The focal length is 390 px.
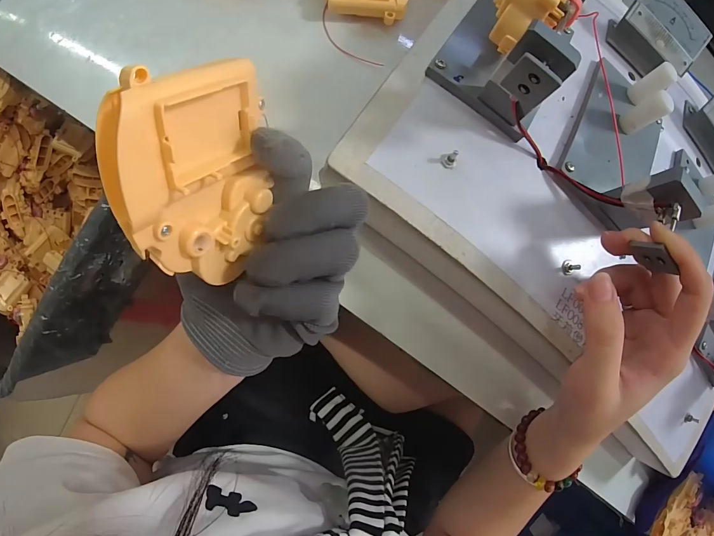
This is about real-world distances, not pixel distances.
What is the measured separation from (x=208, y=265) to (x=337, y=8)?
0.236 metres

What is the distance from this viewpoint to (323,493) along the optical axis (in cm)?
28.0

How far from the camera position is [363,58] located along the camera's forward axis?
0.280 metres

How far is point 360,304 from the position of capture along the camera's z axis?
27.0 cm

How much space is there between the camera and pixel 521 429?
0.245 metres

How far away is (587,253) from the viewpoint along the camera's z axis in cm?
22.0

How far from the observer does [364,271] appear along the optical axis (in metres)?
0.268

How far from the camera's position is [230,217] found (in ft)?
0.528

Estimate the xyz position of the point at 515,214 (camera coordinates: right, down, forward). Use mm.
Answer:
(94, -31, 215)

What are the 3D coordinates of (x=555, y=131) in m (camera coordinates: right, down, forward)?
(0.134, -0.087, 0.221)

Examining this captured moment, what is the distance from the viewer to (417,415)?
453 millimetres

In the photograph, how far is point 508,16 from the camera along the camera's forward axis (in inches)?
6.26

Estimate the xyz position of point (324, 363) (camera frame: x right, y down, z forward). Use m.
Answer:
(-0.031, 0.098, 0.390)
